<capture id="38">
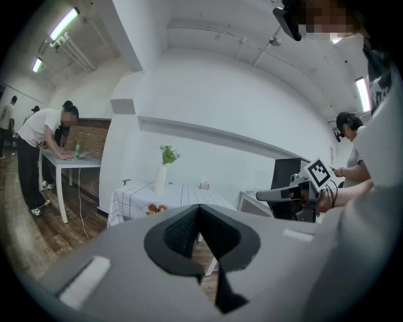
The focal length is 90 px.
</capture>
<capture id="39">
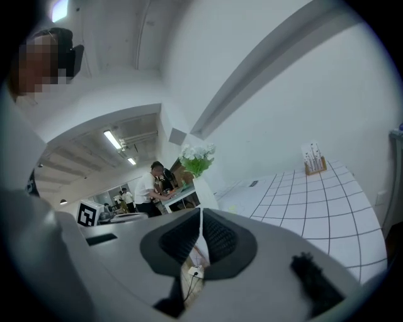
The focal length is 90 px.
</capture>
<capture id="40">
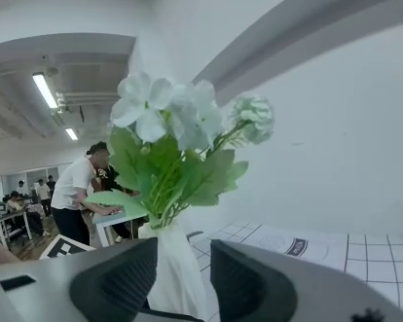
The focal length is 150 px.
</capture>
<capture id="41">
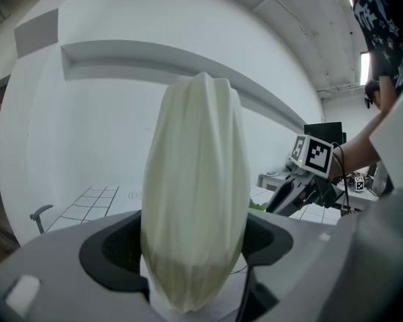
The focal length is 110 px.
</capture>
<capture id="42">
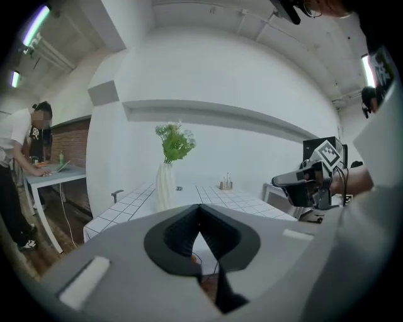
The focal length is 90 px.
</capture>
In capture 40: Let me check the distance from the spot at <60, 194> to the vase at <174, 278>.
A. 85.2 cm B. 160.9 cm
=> B.
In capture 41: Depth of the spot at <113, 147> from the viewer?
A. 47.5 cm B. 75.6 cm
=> A.
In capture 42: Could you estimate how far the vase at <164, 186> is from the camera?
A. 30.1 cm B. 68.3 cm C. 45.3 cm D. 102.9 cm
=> A.
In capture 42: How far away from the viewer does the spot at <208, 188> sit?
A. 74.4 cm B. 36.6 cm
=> A.
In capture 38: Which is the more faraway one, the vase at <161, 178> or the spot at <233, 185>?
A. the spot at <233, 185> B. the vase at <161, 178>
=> A.
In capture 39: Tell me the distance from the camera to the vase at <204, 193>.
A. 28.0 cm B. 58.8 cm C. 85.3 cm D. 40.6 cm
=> D.
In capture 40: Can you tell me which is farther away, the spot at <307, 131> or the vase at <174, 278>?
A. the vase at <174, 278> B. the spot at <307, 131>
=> B.
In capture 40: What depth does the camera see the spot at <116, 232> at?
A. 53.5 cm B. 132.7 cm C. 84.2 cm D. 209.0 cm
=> D.
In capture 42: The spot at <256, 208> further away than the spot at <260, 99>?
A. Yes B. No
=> B.
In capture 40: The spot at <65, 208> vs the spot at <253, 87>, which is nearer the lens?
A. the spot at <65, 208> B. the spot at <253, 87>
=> B.
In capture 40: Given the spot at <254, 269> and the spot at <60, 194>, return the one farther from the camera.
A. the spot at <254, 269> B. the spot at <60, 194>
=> B.
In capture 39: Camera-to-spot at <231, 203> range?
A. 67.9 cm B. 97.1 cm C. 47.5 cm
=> C.
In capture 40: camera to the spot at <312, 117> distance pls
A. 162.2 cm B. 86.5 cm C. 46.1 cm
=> C.
